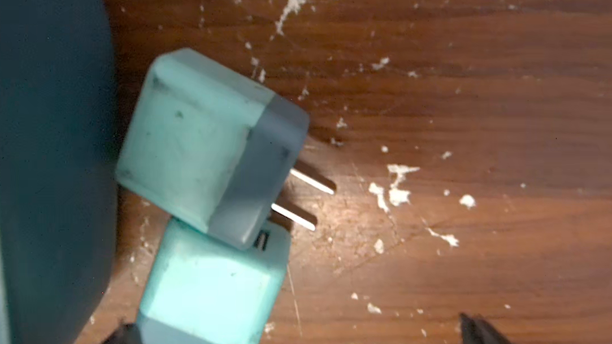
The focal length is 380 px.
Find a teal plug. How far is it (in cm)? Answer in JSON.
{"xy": [213, 287], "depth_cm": 11.8}
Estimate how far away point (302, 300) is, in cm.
15.0
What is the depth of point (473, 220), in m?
0.14
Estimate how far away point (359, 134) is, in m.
0.13
